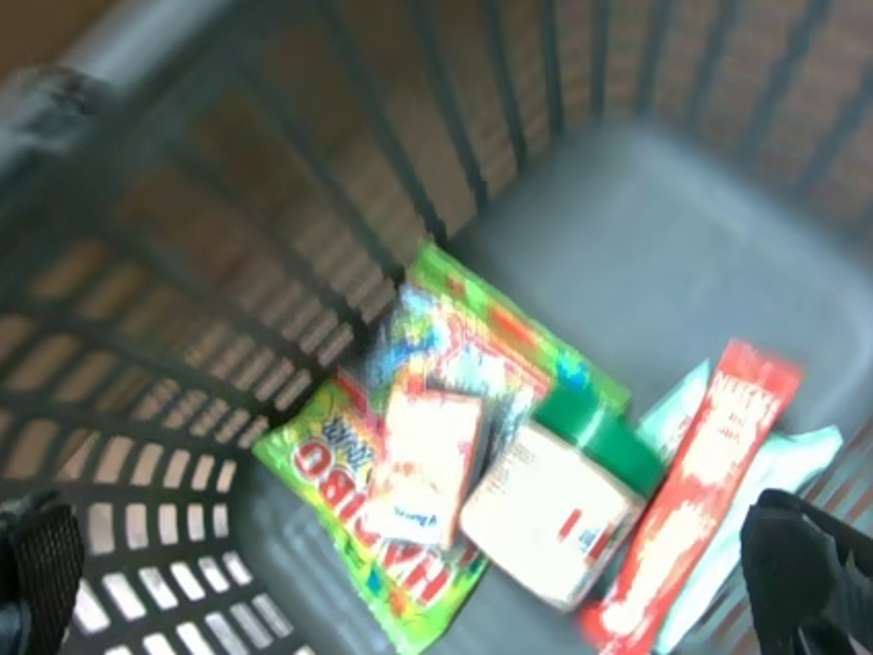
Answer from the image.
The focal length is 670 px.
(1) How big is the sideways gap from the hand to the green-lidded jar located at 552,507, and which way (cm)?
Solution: Right: 6.0 centimeters.
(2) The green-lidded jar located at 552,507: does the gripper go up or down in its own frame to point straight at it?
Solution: Down.
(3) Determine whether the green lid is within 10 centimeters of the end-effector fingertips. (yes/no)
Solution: No.
